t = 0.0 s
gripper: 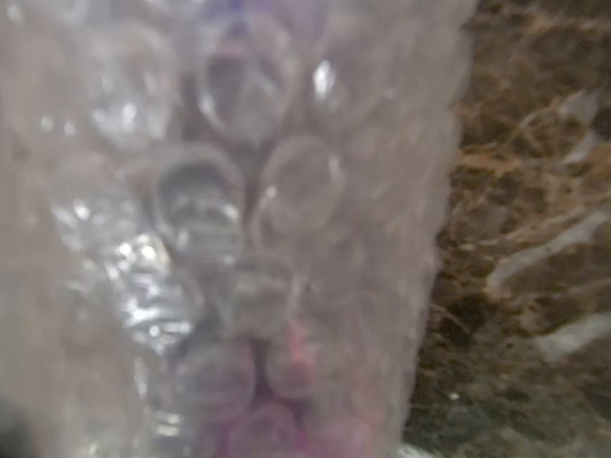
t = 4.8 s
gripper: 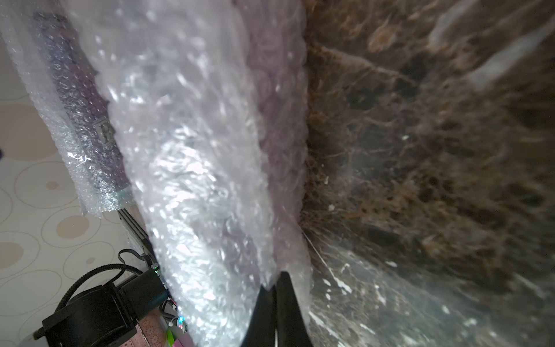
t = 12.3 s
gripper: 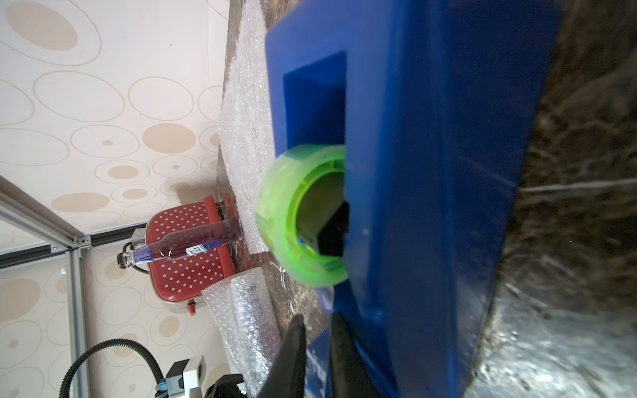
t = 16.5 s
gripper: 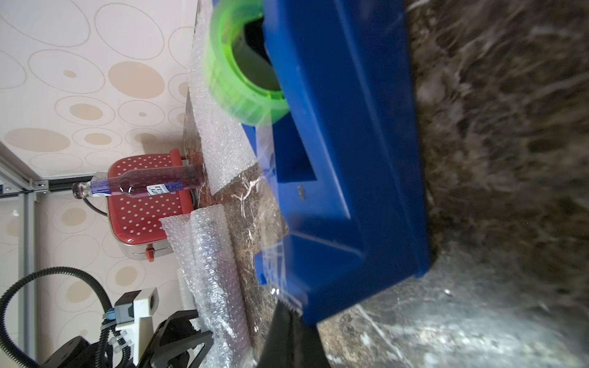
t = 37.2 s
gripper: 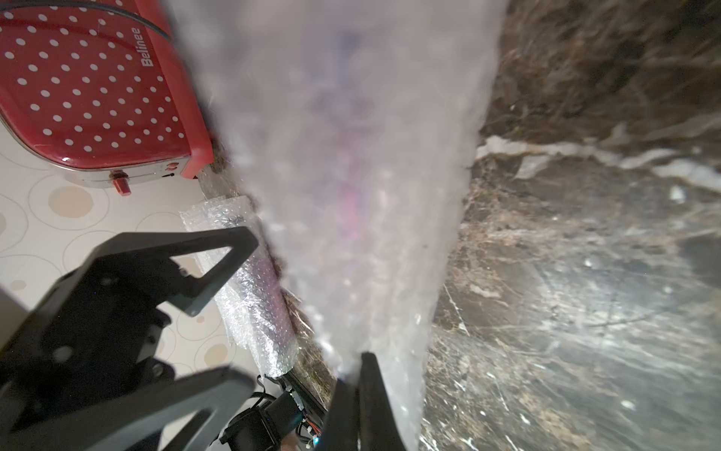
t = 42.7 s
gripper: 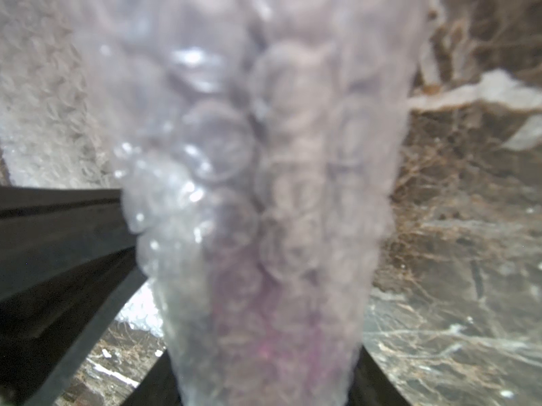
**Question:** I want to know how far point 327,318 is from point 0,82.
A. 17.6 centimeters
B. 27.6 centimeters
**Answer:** A

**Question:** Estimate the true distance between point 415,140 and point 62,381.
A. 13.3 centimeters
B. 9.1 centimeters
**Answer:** A

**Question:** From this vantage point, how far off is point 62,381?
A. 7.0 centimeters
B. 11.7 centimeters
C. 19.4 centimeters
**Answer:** A

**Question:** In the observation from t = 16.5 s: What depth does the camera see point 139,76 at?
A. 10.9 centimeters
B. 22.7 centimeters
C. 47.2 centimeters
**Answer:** C

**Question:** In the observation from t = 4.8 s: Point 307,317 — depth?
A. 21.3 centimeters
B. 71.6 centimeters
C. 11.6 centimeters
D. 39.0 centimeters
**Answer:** C

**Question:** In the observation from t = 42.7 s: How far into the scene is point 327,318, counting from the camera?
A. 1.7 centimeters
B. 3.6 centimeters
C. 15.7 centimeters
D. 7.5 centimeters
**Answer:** D

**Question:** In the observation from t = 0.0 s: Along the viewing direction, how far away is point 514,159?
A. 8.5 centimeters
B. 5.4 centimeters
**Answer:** A

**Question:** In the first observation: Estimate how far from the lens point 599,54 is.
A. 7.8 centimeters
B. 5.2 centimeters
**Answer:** A

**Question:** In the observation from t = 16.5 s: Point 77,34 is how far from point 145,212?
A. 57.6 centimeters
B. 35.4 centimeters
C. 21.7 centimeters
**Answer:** B

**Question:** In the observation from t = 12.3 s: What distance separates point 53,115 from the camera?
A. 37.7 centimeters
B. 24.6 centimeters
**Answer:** A

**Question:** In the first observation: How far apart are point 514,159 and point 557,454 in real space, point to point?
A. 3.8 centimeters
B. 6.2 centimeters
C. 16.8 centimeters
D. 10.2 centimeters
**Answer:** B

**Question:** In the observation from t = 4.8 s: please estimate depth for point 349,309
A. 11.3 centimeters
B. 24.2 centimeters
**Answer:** A

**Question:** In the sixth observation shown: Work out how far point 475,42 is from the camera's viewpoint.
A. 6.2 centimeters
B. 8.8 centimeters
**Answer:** A

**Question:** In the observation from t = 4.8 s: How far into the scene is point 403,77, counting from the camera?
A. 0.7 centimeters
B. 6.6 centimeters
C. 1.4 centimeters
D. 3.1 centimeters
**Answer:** B

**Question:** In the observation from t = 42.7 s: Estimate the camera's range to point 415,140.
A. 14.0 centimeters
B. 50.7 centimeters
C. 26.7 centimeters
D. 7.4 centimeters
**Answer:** D

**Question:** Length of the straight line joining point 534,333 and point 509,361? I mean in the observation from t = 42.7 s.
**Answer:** 1.6 centimeters

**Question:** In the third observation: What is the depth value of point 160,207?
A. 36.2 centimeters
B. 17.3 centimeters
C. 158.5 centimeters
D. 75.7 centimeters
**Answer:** D

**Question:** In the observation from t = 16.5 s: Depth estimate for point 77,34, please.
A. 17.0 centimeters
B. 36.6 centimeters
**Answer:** B

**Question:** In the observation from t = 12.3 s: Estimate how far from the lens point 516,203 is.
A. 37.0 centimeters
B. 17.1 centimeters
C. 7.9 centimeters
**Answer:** C

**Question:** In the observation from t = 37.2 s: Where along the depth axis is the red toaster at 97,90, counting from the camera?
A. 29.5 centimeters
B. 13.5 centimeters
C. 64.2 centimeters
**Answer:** A

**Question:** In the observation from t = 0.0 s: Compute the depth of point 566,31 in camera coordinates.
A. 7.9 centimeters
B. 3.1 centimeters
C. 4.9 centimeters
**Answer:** A

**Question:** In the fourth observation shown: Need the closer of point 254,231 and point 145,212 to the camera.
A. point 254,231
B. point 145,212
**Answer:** A

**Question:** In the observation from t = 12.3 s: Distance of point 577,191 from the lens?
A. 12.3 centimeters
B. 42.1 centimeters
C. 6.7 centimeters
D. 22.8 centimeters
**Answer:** C

